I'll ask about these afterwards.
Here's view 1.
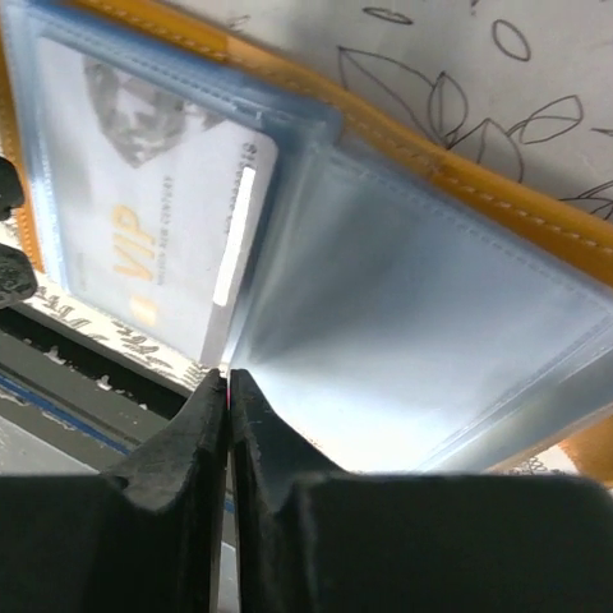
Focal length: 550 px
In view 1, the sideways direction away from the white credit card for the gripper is right.
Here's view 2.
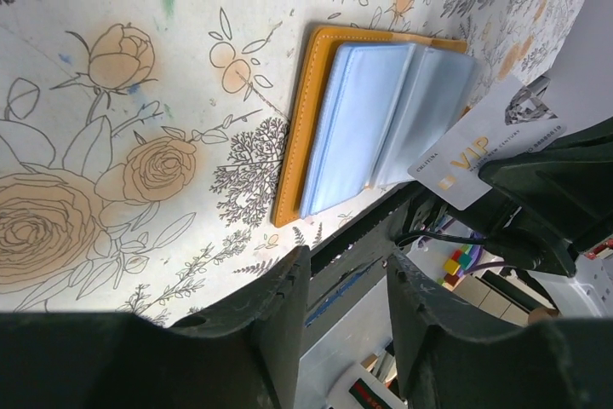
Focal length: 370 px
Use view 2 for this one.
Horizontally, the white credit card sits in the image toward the right.
